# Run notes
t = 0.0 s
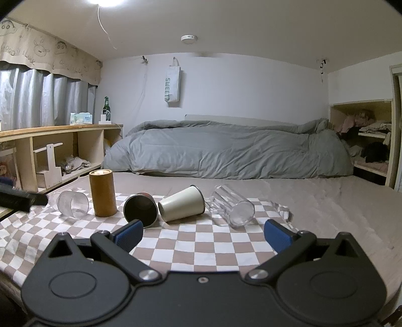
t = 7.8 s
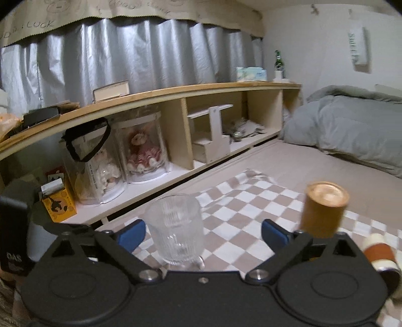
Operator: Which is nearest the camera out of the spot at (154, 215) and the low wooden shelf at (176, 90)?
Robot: The spot at (154, 215).
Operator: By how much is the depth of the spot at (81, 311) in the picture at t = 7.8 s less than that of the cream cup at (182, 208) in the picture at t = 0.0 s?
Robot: 42 cm.
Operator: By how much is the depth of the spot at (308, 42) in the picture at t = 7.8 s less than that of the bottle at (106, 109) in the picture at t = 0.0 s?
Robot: 51 cm.
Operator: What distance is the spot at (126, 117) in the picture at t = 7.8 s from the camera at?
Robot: Approximately 53 cm.
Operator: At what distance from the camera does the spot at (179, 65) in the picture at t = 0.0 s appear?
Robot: Approximately 139 cm.
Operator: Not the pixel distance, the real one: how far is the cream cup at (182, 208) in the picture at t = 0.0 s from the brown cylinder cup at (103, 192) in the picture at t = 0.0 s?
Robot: Approximately 21 cm.
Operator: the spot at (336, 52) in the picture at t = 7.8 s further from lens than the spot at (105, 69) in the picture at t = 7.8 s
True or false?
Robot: True.
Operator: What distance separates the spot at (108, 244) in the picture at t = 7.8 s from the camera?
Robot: Approximately 7 cm.
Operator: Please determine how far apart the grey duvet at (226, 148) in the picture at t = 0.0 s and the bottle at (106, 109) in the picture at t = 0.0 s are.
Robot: Approximately 110 cm.
